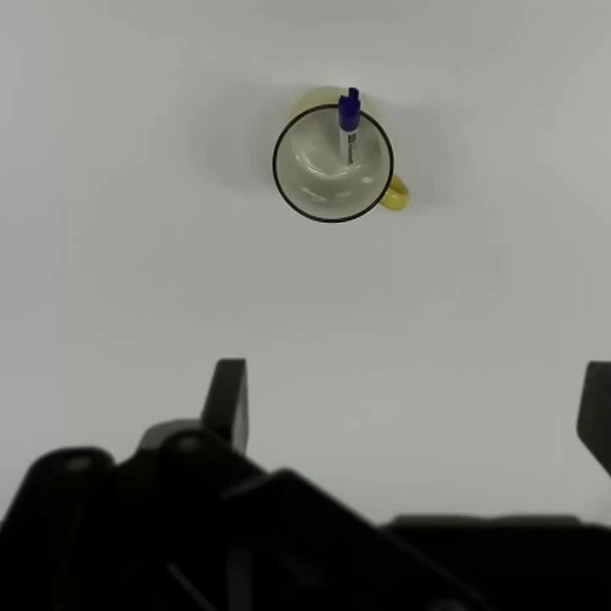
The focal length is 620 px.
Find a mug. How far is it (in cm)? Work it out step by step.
Pixel: (306, 157)
Opposite edges: (274, 178), (389, 138)
Apparent size = sqrt((389 - 274)^2 + (178 - 138)^2) = 122 px
True size: about 9.9 cm
Distance from the camera = focal length * true size / apparent size = 620 * 9.9 / 122 = 50.3 cm
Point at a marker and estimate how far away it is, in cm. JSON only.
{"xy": [350, 119], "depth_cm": 44.6}
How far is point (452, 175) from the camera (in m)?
0.582
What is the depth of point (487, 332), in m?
0.675
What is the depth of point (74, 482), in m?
0.102
